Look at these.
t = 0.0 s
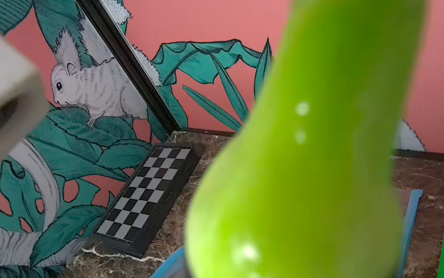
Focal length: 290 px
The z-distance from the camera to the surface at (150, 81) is 77.3cm.
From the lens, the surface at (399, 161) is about 44.3cm away.
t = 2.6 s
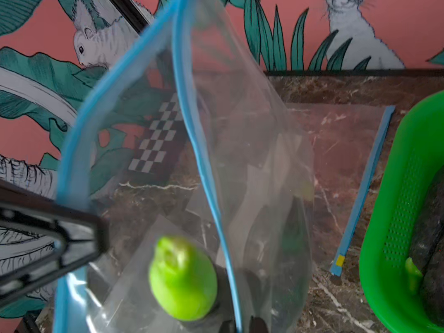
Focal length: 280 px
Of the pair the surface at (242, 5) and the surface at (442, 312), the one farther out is the surface at (242, 5).
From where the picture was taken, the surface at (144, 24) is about 76.0cm away.
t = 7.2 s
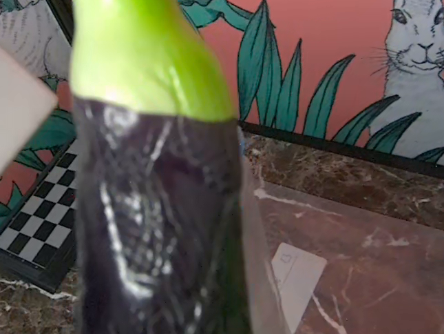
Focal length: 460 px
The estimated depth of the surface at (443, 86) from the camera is 50.6cm.
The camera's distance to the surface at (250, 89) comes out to 65.6cm.
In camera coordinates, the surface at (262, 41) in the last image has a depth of 58.4cm.
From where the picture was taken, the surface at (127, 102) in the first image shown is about 76.1cm away.
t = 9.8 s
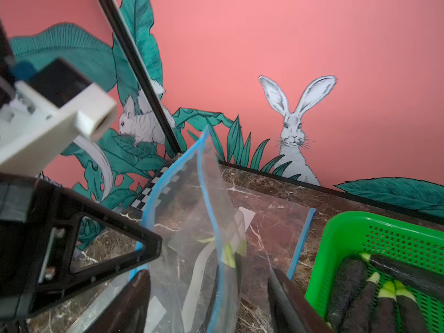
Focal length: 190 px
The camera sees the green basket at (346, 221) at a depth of 37.3cm.
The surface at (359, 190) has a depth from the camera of 52.1cm.
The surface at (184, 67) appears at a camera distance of 58.3cm.
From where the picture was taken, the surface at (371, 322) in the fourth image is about 31.6cm away.
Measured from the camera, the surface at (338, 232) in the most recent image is 37.2cm away.
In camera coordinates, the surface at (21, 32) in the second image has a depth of 60.4cm.
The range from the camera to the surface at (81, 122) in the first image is 67.9cm.
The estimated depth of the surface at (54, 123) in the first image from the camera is 64.2cm.
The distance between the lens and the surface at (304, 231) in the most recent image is 47.3cm.
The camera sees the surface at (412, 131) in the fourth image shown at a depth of 38.8cm.
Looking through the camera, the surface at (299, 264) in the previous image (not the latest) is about 52.0cm away.
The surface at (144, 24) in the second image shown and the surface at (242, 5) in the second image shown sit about 32.1cm from each other.
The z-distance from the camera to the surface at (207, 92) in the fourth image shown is 59.4cm.
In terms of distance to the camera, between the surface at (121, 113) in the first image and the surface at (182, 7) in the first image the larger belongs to the surface at (121, 113) in the first image.
